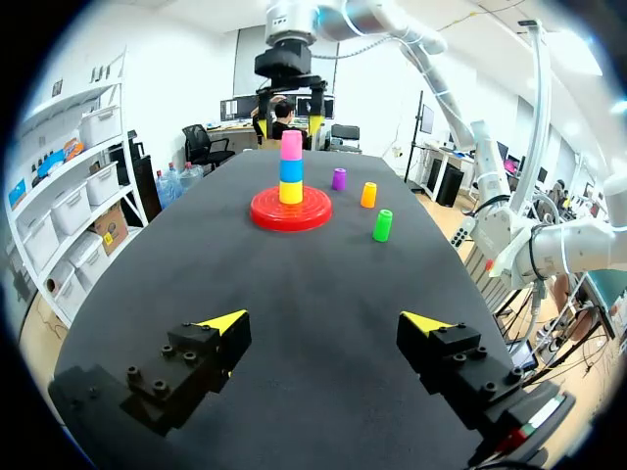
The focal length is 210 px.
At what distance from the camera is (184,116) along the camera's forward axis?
78.15 inches

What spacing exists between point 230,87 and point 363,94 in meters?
2.35

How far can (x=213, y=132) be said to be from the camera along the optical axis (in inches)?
97.32

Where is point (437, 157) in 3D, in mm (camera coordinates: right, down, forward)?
(1837, -1323, 2772)

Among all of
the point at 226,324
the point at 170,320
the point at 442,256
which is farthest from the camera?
the point at 442,256

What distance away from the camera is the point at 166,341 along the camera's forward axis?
0.545 feet

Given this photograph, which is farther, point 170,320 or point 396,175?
point 396,175

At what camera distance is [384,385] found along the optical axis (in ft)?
0.53

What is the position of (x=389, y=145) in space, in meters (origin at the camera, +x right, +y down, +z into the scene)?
(1.153, -1.637, 3.210)

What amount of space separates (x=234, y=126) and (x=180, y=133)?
2.700 feet

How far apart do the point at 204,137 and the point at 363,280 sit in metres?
3.03

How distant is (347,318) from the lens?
230 mm

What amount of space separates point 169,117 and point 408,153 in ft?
12.34

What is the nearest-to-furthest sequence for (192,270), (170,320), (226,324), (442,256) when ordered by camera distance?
(226,324)
(170,320)
(192,270)
(442,256)

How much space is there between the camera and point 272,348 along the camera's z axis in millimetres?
190

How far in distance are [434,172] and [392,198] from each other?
283.7cm

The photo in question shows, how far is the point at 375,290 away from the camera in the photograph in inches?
10.62

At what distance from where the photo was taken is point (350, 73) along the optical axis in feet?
8.51

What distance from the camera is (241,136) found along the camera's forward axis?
288.2 centimetres

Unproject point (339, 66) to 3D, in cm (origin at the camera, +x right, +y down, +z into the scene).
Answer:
(26.9, -288.4, 253.3)

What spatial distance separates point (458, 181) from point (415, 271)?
9.715 feet

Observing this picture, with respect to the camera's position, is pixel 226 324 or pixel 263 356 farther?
pixel 263 356

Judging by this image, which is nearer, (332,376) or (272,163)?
(332,376)
